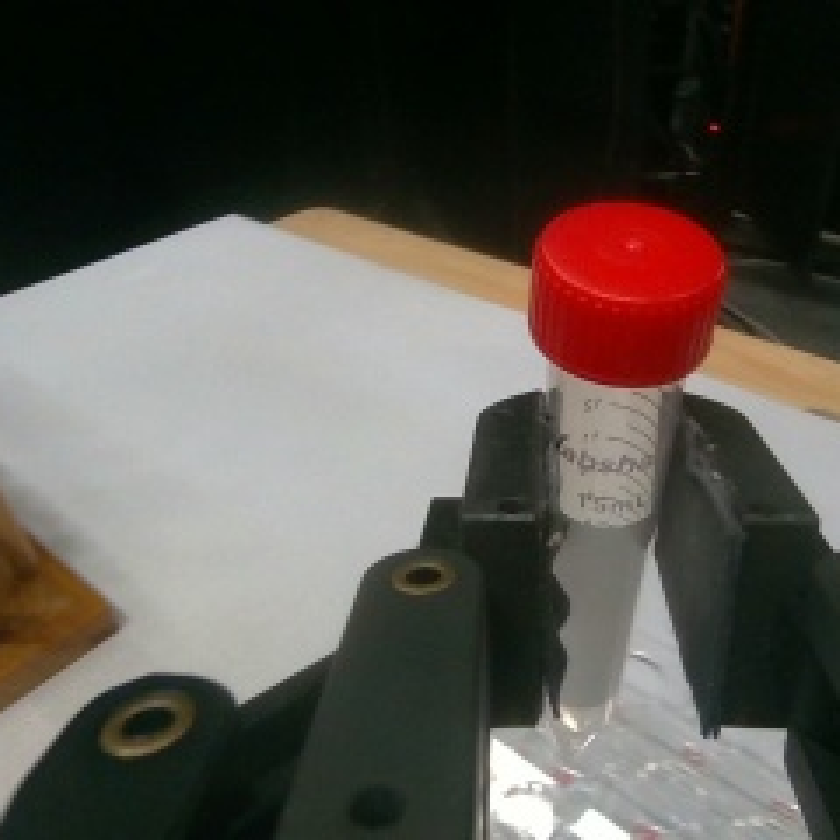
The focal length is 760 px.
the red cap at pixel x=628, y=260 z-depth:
7.1 cm.
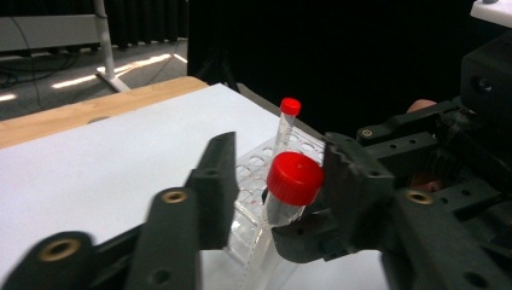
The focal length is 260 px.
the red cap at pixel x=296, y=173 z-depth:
9.9 cm.
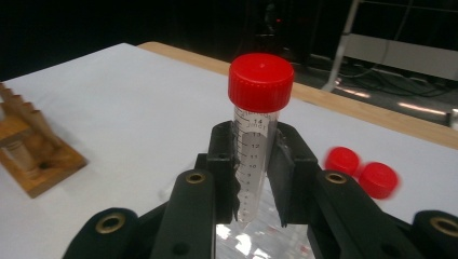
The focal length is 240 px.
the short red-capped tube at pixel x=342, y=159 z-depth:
14.7 cm.
